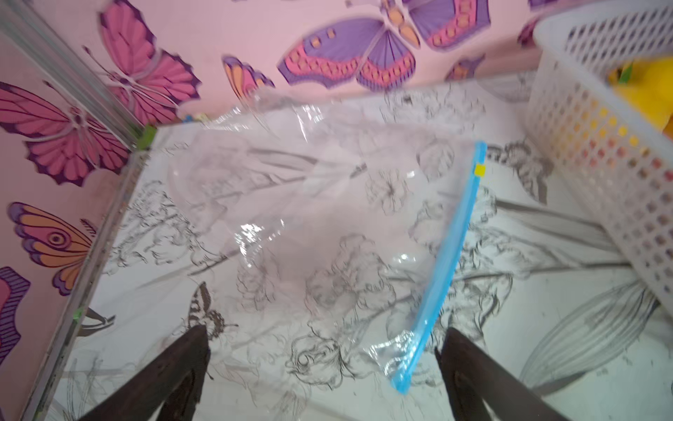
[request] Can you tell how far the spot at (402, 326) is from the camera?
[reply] 22.0 cm.
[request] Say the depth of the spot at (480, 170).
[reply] 25.8 cm.
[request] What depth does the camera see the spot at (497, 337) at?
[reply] 20.7 cm.
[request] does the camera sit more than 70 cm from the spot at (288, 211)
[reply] No.
